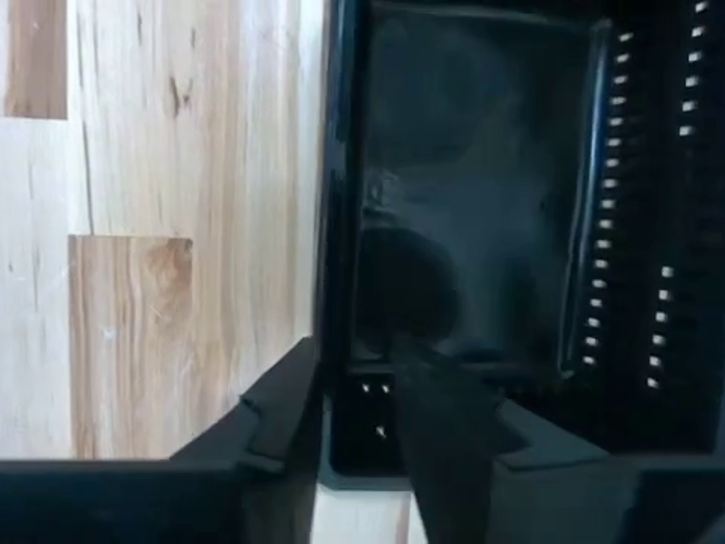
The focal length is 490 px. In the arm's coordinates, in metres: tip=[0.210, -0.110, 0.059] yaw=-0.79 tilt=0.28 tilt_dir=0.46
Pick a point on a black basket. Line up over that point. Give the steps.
Black basket: at (511, 227)
Going straight down, the gripper lands at: (326, 308)
Gap right in the picture ≈ 0.066 m
Gap up in the picture ≈ 0.030 m
Picture right, in the arm's axes = (cos(yaw), sin(yaw)) = (cos(-0.79), sin(-0.79)) = (0.704, -0.710)
Picture up, in the arm's axes = (-sin(yaw), cos(yaw)) = (0.710, 0.704)
Move = gap right × picture right + gap up × picture up = 0.066 × (0.704, -0.710) + 0.030 × (0.710, 0.704) = (0.068, -0.026) m
Goal = tip + move = (0.210, -0.110) + (0.068, -0.026) = (0.278, -0.136) m
Distance to move = √(0.068² + (-0.026)²) = 0.073 m
Already lined up (within 0.02 m)? 0.073 ≥ 0.02, so no
